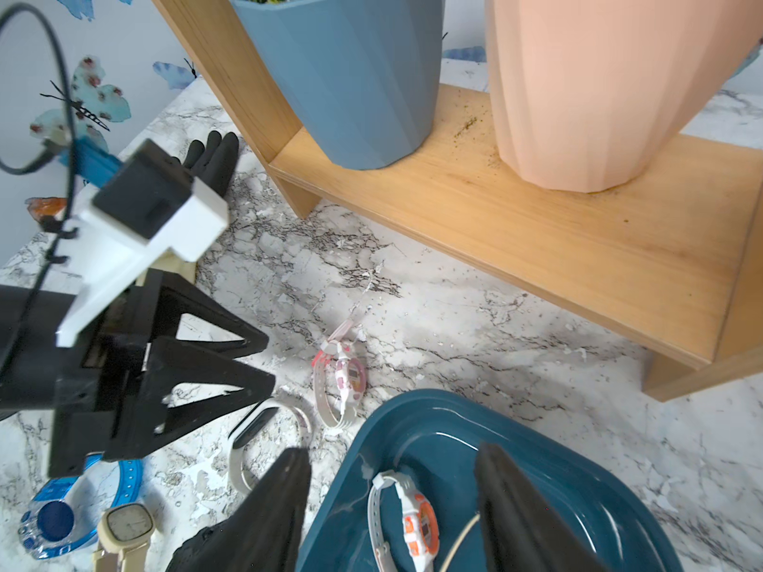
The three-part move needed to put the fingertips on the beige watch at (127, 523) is 19.3 centimeters to the left, 17.1 centimeters down and 7.7 centimeters forward.
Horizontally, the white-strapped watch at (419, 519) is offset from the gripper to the right.
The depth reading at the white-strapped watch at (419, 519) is 19.5 centimeters.
